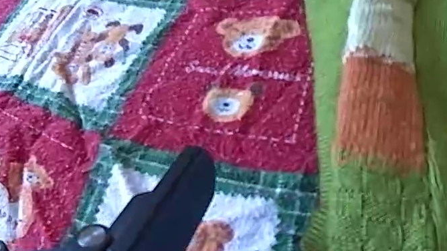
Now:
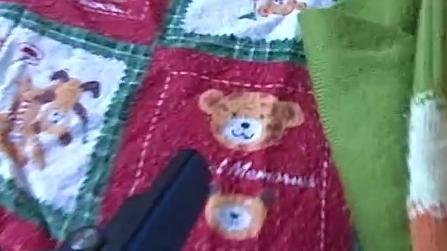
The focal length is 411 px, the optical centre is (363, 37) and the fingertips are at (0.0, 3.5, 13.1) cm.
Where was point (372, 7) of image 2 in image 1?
out of view
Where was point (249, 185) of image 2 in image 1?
[244, 81]
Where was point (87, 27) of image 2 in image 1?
out of view
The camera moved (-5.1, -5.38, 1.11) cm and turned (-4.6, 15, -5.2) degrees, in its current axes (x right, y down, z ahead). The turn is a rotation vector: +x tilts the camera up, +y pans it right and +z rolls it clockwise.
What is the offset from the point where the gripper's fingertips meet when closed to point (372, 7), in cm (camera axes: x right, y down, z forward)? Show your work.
Same point in image 1: out of view, so can't triangulate
Estimated depth ≈ 18.5 cm
Right of the camera = (x - centre x) × depth / focal length = (372 - 363) × 18.5 / 411 = 0.4 cm
Down from the camera = (y - centre y) × depth / focal length = (7 - 37) × 18.5 / 411 = -1.4 cm
From the fingertips = (right, down, depth) - fingertips = (0.4, -1.4, 18.5) - (0.0, 3.5, 13.1) = (0.4, -4.9, 5.4) cm
Between the fingers? no
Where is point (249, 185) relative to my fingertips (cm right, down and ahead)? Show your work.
Same point in image 1: (244, 81)
Lens distortion: noticeable, but triangulation still works here
Without the rotation = (244, 81) rotated by (4.6, -15, 5.2) degrees = (113, 34)
Shift in y = 34 - 185 = -151 px
Pixels from centre = 34 - 37 = -3 px
Depth = (focal length × move down - pixels from centre × move ahead) / shift = (411 × (-5.38) - (-3) × 1.11) / (-151) = (-2211.18 - (-3.33)) / (-151) = -2207.85 / (-151) = 14.6 cm
Right of the camera ≈ -4.3 cm
Down from the camera ≈ 5.7 cm
From the fingertips = (right, down, depth) - fingertips = (-4.3, 5.7, 14.6) - (0.0, 3.5, 13.1) = (-4.3, 2.2, 1.5) cm
Between the fingers? no
